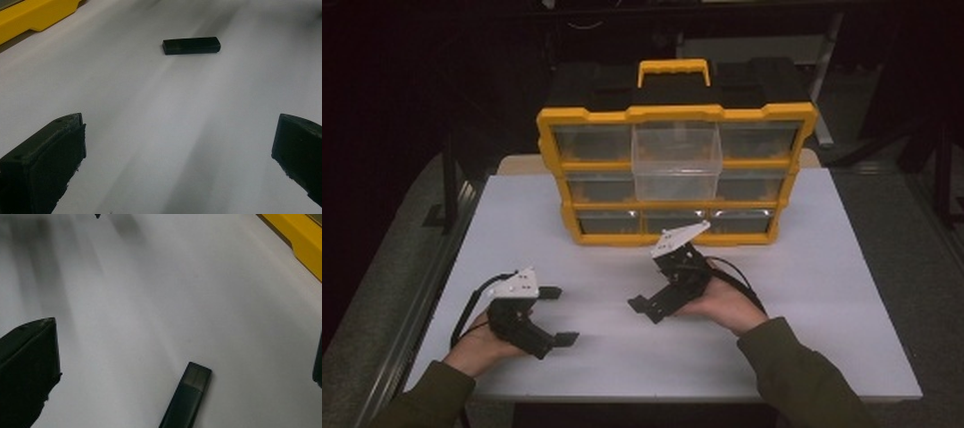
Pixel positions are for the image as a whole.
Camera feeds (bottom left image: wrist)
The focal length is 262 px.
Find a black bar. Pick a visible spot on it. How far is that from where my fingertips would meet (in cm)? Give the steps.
Where the fingertips would meet: at (179, 321), depth ≈ 11.2 cm
Black bar: at (180, 408), depth ≈ 15.3 cm
Forward = object depth - fingertip depth = 15.3 - 11.2 = 4.1 cm
Right of the fingertips ≈ 0.4 cm
Down from the fingertips ≈ 5.3 cm
Straight-line distance = √(forward² + right² + down²) = √(4.1² + 0.4² + 5.3²) = 6.7 cm
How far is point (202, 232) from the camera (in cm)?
24.6
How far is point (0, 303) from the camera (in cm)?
22.5
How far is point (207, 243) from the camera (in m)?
0.24
